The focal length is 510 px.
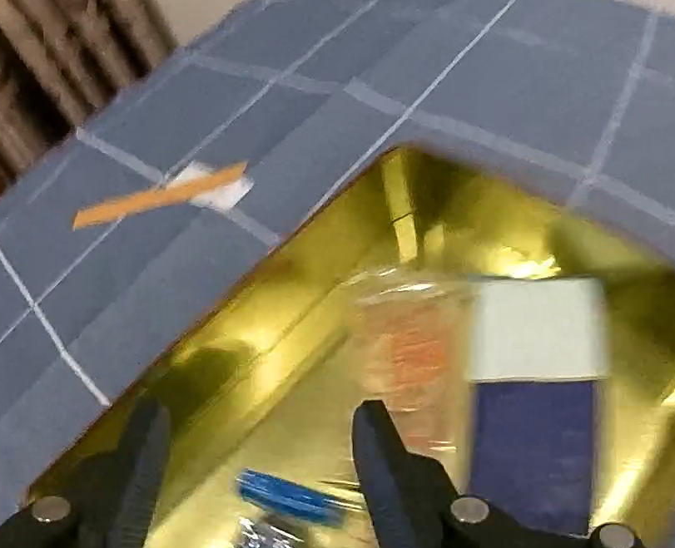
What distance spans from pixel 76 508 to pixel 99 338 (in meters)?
0.211

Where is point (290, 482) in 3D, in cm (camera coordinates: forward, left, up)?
(18.4, 1.6, -8.0)

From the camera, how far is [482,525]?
2.86 inches

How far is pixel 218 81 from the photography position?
0.408m

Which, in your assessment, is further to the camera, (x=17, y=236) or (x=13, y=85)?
(x=13, y=85)

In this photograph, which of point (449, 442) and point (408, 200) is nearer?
point (449, 442)

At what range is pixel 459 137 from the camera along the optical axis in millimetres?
297

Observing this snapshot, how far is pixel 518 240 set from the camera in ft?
0.727

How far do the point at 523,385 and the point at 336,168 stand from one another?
173 millimetres

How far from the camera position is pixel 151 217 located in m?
0.320

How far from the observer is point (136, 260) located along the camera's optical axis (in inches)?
11.78

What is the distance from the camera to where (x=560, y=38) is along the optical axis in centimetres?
33.6

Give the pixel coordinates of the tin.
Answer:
(186, 367)

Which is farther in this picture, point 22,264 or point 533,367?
point 22,264

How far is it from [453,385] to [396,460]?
0.358 feet

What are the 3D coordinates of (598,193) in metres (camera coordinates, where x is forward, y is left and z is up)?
(0.248, -0.142, 0.042)

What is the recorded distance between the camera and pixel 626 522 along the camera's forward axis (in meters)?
0.153

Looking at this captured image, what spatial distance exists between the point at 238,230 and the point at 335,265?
0.246ft
